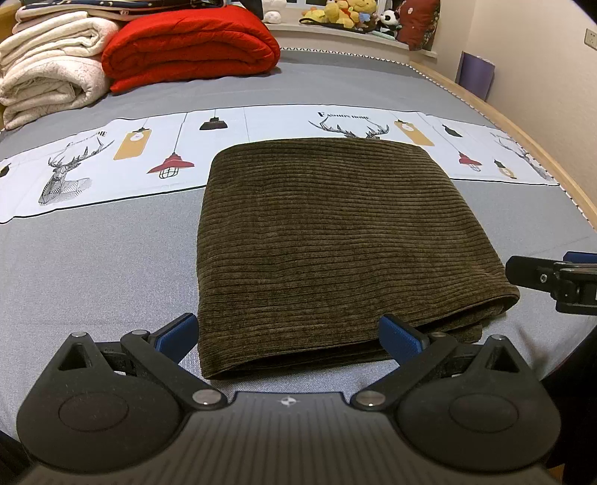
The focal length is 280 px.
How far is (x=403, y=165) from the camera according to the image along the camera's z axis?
35.6 centimetres

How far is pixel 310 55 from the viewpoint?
1099 mm

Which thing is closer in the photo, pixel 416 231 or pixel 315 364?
pixel 315 364

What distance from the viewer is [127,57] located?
60.8cm

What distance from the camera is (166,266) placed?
0.948ft

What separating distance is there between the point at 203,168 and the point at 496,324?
1.569 feet

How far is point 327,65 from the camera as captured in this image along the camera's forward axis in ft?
3.206

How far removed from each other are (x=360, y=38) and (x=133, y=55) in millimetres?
1150

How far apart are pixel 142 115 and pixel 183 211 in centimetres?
43.1

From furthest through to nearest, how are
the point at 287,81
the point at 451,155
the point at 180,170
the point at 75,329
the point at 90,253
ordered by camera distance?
the point at 287,81, the point at 451,155, the point at 180,170, the point at 90,253, the point at 75,329

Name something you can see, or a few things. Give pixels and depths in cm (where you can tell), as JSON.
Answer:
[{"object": "olive-brown corduroy pants", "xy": [335, 238], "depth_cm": 27.5}, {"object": "bed sheet", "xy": [93, 261], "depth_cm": 28.2}, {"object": "wooden bed rail", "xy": [540, 160]}, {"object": "red folded quilt", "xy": [190, 49], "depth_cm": 65.8}]

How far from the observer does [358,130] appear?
55.8cm

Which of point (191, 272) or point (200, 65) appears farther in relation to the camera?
point (200, 65)

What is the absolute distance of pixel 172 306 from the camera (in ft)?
0.846

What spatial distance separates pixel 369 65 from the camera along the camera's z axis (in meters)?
1.085

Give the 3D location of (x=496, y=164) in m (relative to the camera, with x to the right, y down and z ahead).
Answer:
(0.535, -0.229, 0.555)

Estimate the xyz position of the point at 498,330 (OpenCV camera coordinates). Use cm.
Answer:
(24.8, 9.5, 25.7)

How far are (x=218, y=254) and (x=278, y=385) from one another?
13.3 cm
